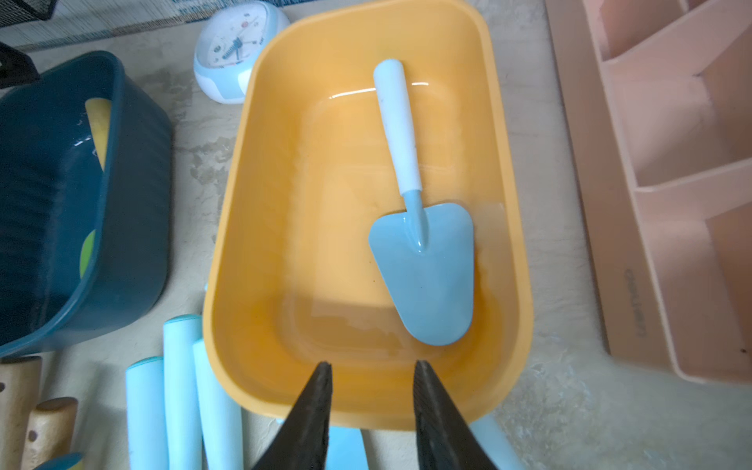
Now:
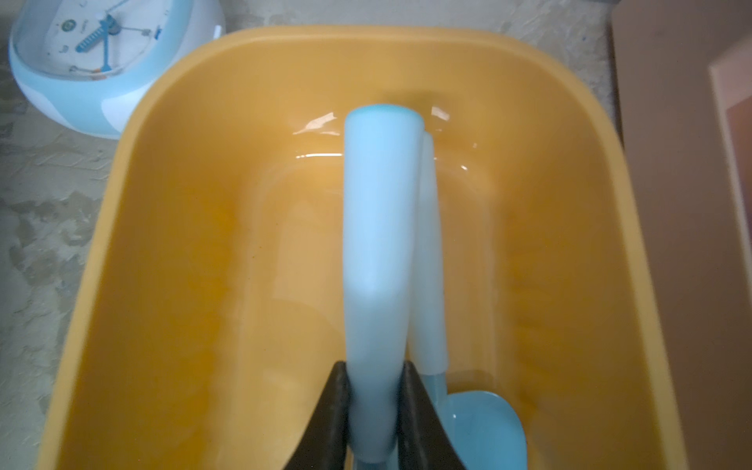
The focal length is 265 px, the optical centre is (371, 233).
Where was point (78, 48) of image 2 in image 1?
[223, 57]
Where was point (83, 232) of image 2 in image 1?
[225, 155]
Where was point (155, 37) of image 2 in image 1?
[260, 43]
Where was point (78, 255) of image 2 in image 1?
[224, 166]
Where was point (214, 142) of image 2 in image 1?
[297, 74]
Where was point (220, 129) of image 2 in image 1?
[299, 67]
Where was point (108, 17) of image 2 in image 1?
[237, 38]
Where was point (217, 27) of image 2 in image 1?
hidden
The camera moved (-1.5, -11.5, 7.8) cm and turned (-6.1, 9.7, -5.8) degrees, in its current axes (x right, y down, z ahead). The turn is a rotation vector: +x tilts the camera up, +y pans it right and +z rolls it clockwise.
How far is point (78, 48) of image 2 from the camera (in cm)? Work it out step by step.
In image 1: (223, 57)
Lens distortion: small, but non-square pixels can throw off triangulation
Depth by eye ≈ 13.9 cm
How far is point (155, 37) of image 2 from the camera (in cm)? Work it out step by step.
In image 1: (260, 43)
Lens distortion: small, but non-square pixels can throw off triangulation
Depth by eye ≈ 14.2 cm
